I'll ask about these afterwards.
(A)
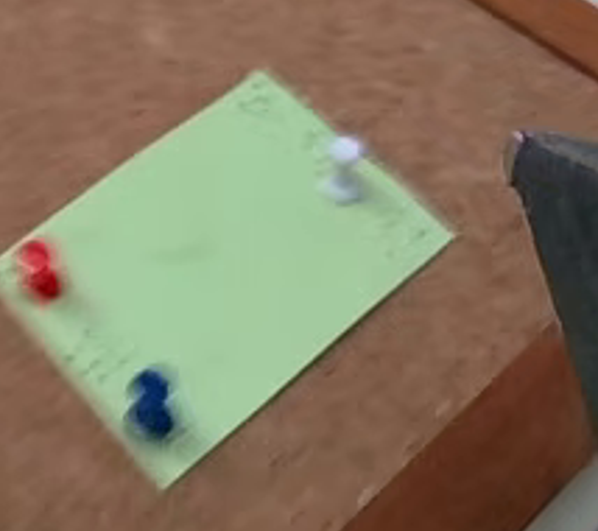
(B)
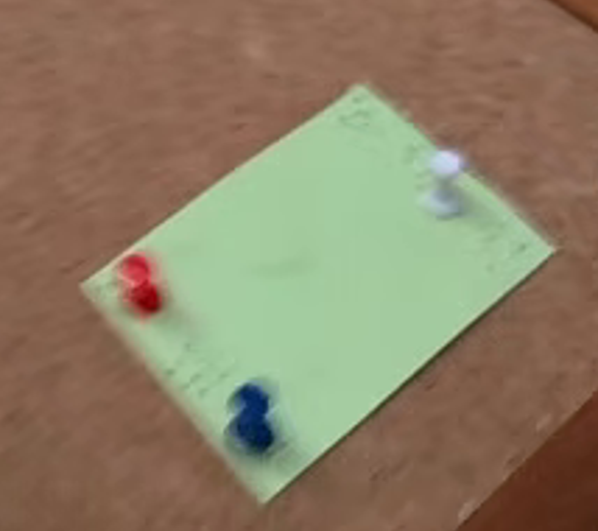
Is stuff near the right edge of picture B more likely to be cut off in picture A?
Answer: no
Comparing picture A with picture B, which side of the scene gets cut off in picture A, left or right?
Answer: left
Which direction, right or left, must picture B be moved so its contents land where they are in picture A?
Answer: left
